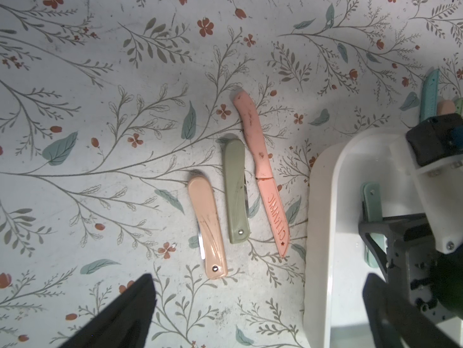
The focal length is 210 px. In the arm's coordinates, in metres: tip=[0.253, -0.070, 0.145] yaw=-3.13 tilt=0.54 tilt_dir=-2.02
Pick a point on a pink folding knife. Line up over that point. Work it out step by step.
Pink folding knife: pixel (208, 226)
Going straight down, the gripper lands at: (226, 216)
Offset right in the picture ≈ -0.018 m
Offset up in the picture ≈ -0.008 m
Picture right, in the arm's axes = (cos(yaw), sin(yaw)) = (cos(-3.13), sin(-3.13)) = (-1.000, -0.012)
Picture up, in the arm's axes = (-sin(yaw), cos(yaw)) = (0.012, -1.000)
Move = offset right × picture right + offset up × picture up = -0.018 × (-1.000, -0.012) + (-0.008) × (0.012, -1.000) = (0.018, 0.008) m
New position = tip + move = (0.253, -0.070) + (0.018, 0.008) = (0.271, -0.062) m
Distance to move = √(0.018² + 0.008²) = 0.01970 m
Lined up to begin with (within 0.02 m)? 0.01970 < 0.02, so yes
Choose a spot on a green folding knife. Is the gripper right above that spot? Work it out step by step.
Green folding knife: pixel (235, 190)
Going straight down, the gripper lands at: (226, 216)
Offset right in the picture ≈ 0.009 m
Offset up in the picture ≈ 0.025 m
Picture right, in the arm's axes = (cos(yaw), sin(yaw)) = (cos(-3.13), sin(-3.13)) = (-1.000, -0.012)
Picture up, in the arm's axes = (-sin(yaw), cos(yaw)) = (0.012, -1.000)
Move = offset right × picture right + offset up × picture up = 0.009 × (-1.000, -0.012) + 0.025 × (0.012, -1.000) = (-0.009, -0.025) m
New position = tip + move = (0.253, -0.070) + (-0.009, -0.025) = (0.244, -0.095) m
Distance to move = √((-0.009)² + (-0.025)²) = 0.027 m
Lined up (within 0.02 m)? 0.027 ≥ 0.02, so no
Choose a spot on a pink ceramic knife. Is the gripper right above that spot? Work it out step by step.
Pink ceramic knife: pixel (267, 177)
Going straight down, the gripper lands at: (226, 216)
Offset right in the picture ≈ 0.043 m
Offset up in the picture ≈ 0.037 m
Picture right, in the arm's axes = (cos(yaw), sin(yaw)) = (cos(-3.13), sin(-3.13)) = (-1.000, -0.012)
Picture up, in the arm's axes = (-sin(yaw), cos(yaw)) = (0.012, -1.000)
Move = offset right × picture right + offset up × picture up = 0.043 × (-1.000, -0.012) + 0.037 × (0.012, -1.000) = (-0.043, -0.038) m
New position = tip + move = (0.253, -0.070) + (-0.043, -0.038) = (0.210, -0.108) m
Distance to move = √((-0.043)² + (-0.038)²) = 0.057 m
Lined up (within 0.02 m)? 0.057 ≥ 0.02, so no
